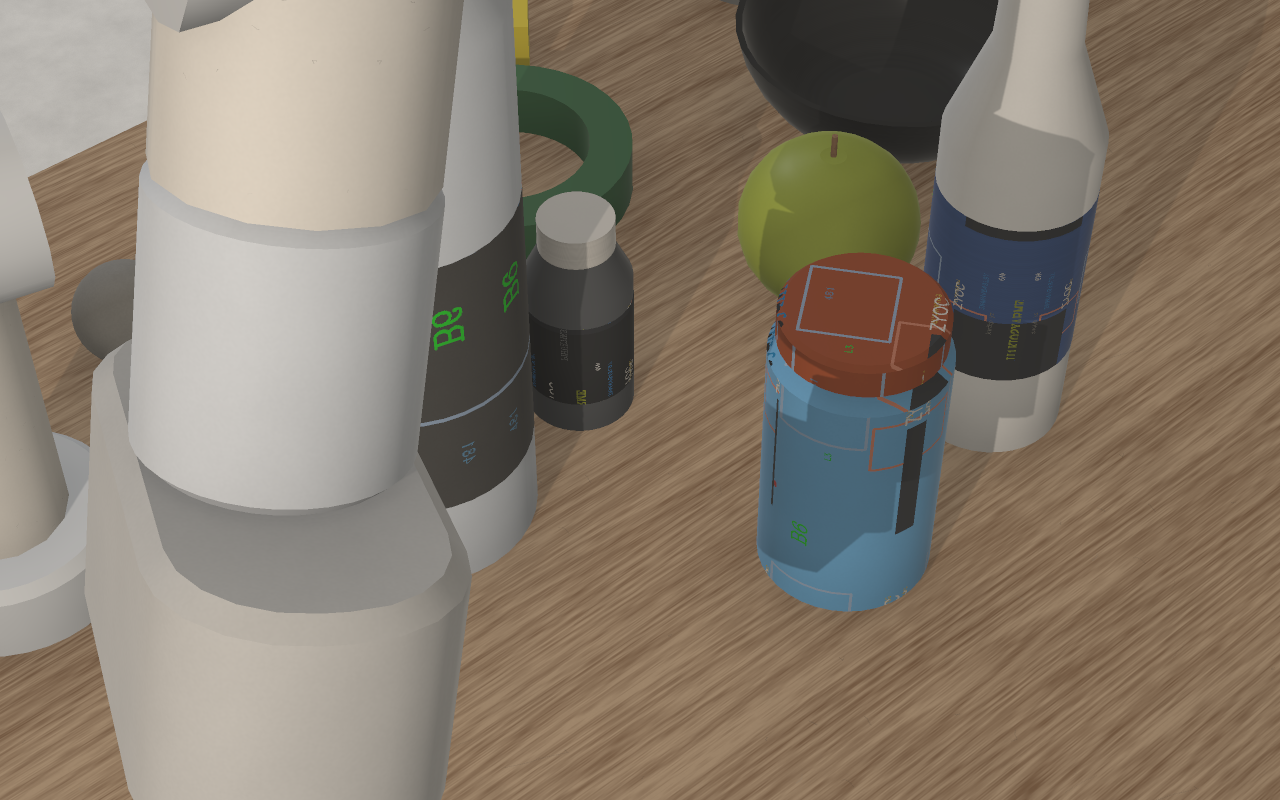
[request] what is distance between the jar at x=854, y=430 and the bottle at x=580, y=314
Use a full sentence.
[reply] The 3D distance between the jar at x=854, y=430 and the bottle at x=580, y=314 comes to 141 millimetres.
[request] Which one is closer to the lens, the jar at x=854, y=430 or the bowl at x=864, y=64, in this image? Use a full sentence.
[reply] In the comparison between the jar at x=854, y=430 and the bowl at x=864, y=64, the closer to the camera is the jar.
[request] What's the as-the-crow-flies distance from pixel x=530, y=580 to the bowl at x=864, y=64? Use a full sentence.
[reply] The direct distance between pixel x=530, y=580 and the bowl at x=864, y=64 works out to 344 millimetres.
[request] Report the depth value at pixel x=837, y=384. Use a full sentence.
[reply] The image puts pixel x=837, y=384 at a depth of 747 millimetres.
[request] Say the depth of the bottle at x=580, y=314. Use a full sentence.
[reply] Looking through the camera, the bottle at x=580, y=314 is about 852 millimetres away.
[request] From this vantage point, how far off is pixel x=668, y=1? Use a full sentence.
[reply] The distance between the camera and pixel x=668, y=1 comes out to 1102 millimetres.
